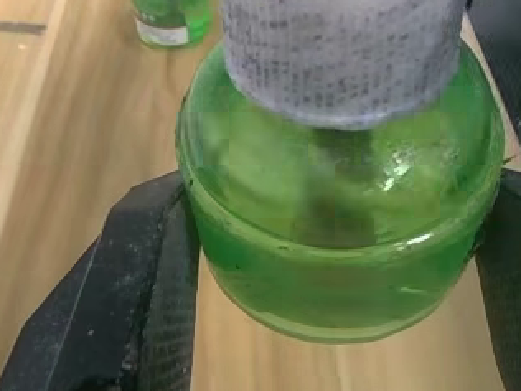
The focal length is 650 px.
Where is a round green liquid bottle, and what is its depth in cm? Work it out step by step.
Position in the image: (338, 236)
Opposite edges: (188, 194), (494, 196)
Span in pixels = sqrt((494 - 188)^2 + (196 - 194)^2) = 306 px
True span: about 3.8 cm
Depth = focal length * true span / span in pixels = 650 * 3.8 / 306 = 8.1 cm
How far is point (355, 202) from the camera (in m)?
0.073
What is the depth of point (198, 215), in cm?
8.4
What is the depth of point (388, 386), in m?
0.226
